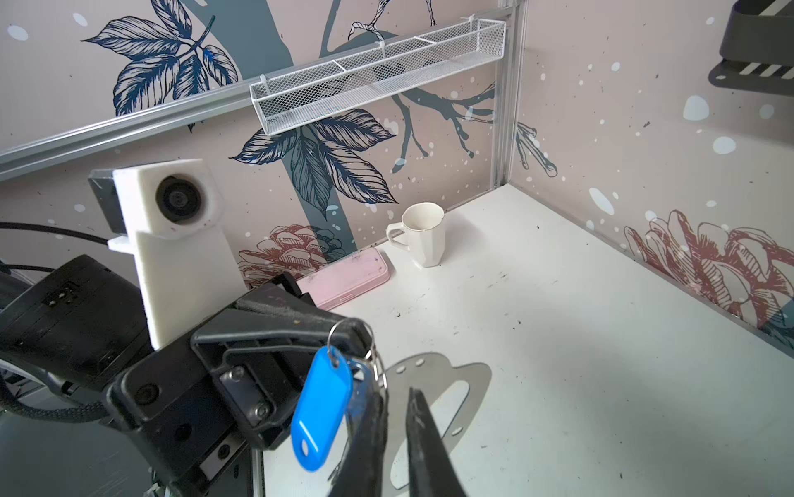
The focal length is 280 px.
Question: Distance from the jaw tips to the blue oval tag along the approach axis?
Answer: 0.7 centimeters

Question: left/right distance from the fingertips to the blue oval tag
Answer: 2.4 centimeters left

